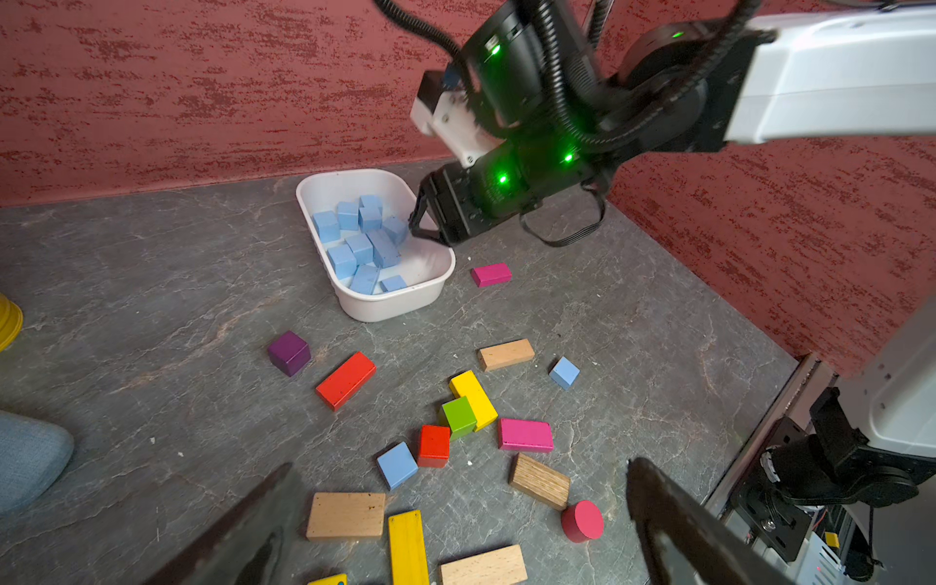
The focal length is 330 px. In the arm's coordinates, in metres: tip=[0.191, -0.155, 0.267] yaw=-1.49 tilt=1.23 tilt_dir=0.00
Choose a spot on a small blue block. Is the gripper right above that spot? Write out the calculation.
Small blue block: pixel (398, 464)
Where the gripper would land: (396, 568)
Error right in the picture ≈ -0.009 m
Error up in the picture ≈ 0.074 m
Picture right, in the arm's axes = (cos(yaw), sin(yaw)) = (cos(-1.49), sin(-1.49)) = (0.081, -0.997)
Picture up, in the arm's axes = (-sin(yaw), cos(yaw)) = (0.997, 0.081)
Move = error right · picture right + error up · picture up = -0.009 · (0.081, -0.997) + 0.074 · (0.997, 0.081) = (0.073, 0.015) m
New position = tip + move = (0.191, -0.155) + (0.073, 0.015) = (0.264, -0.140) m
Length of the move = √(0.073² + 0.015²) = 0.075 m
Lined up (within 0.02 m)? 0.075 ≥ 0.02, so no
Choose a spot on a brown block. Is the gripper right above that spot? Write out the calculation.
Brown block: pixel (541, 482)
Where the gripper would land: (396, 568)
Error right in the picture ≈ 0.139 m
Error up in the picture ≈ 0.069 m
Picture right, in the arm's axes = (cos(yaw), sin(yaw)) = (cos(-1.49), sin(-1.49)) = (0.081, -0.997)
Picture up, in the arm's axes = (-sin(yaw), cos(yaw)) = (0.997, 0.081)
Move = error right · picture right + error up · picture up = 0.139 · (0.081, -0.997) + 0.069 · (0.997, 0.081) = (0.080, -0.133) m
New position = tip + move = (0.191, -0.155) + (0.080, -0.133) = (0.271, -0.288) m
Length of the move = √(0.080² + (-0.133)²) = 0.155 m
Lined up (within 0.02 m)? 0.155 ≥ 0.02, so no
